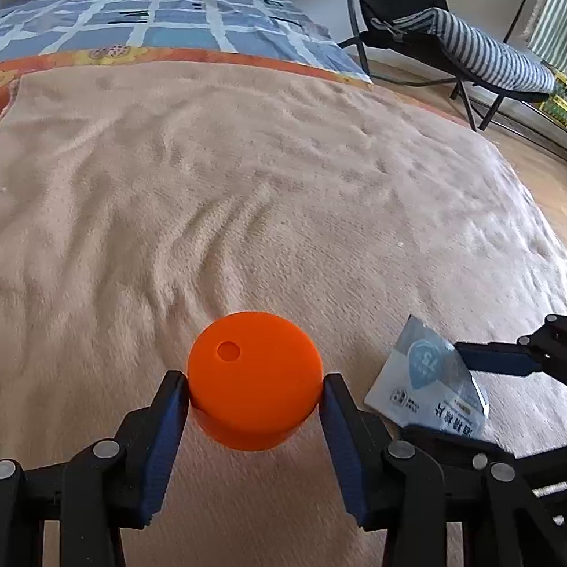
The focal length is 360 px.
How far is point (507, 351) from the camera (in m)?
0.16
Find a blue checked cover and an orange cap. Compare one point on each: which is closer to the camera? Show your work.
Blue checked cover: at (156, 18), depth: about 55.6 cm
Orange cap: at (253, 380), depth: about 11.0 cm
Depths: 11.0 < 55.6
Closer: orange cap
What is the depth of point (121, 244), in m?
0.19
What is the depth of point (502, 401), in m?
0.19
